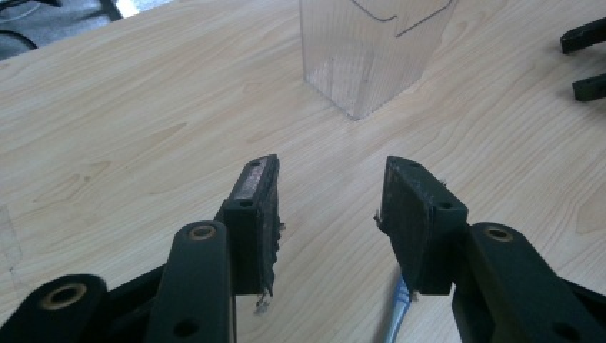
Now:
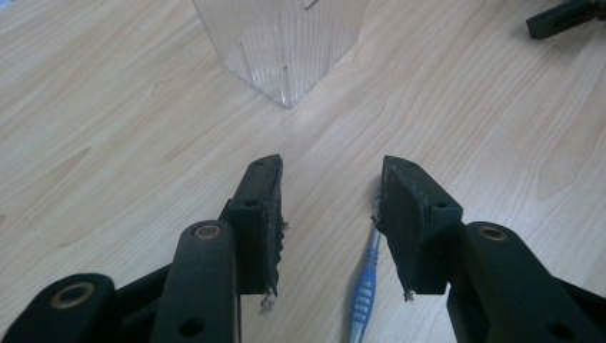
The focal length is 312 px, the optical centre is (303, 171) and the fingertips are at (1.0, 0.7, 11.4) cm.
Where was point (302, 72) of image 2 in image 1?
[375, 90]
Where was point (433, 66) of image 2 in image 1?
[485, 108]
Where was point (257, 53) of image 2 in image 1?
[344, 68]
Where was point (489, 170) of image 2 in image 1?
[531, 200]
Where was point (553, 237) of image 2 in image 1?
[591, 269]
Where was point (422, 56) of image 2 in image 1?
[476, 99]
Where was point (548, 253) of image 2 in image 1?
[585, 282]
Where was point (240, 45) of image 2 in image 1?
[332, 60]
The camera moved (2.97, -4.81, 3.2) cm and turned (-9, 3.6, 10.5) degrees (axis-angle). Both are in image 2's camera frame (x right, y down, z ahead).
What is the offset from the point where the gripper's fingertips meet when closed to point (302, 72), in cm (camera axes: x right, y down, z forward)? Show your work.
In image 1: (375, 90)
Lens distortion: small
Corrected for the turn = (375, 90) rotated by (9, -3.6, -10.5) degrees = (337, 26)
Shift in y = 26 - 72 = -46 px
Pixels from centre = 26 - 171 = -145 px
Depth = (focal length * move down - pixels from centre * move ahead) / shift = (312 * (-4.81) - (-145) * 3.2) / (-46) = (-1500.72 - (-464)) / (-46) = -1036.72 / (-46) = 22.5 cm
Right of the camera = (x - centre x) * depth / focal length = (302 - 303) * 22.5 / 312 = -0.1 cm
Down from the camera = (y - centre y) * depth / focal length = (72 - 171) * 22.5 / 312 = -7.1 cm
Offset = (right, down, depth) - fingertips = (-0.1, -7.1, 22.5) - (1.0, 0.7, 11.4) = (-1.1, -7.8, 11.1) cm
Between the fingers? no
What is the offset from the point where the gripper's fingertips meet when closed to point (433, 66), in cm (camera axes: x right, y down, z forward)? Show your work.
In image 1: (485, 108)
Lens distortion: small
Corrected for the turn = (485, 108) rotated by (9, -3.6, -10.5) degrees = (449, 26)
Shift in y = 26 - 66 = -40 px
Pixels from centre = 26 - 171 = -145 px
Depth = (focal length * move down - pixels from centre * move ahead) / shift = (312 * (-4.81) - (-145) * 3.2) / (-40) = (-1500.72 - (-464)) / (-40) = -1036.72 / (-40) = 25.9 cm
Right of the camera ~ 11.0 cm
Down from the camera ~ -8.9 cm
Offset = (right, down, depth) - fingertips = (11.0, -8.9, 25.9) - (1.0, 0.7, 11.4) = (10.0, -9.6, 14.5) cm
Between the fingers? no
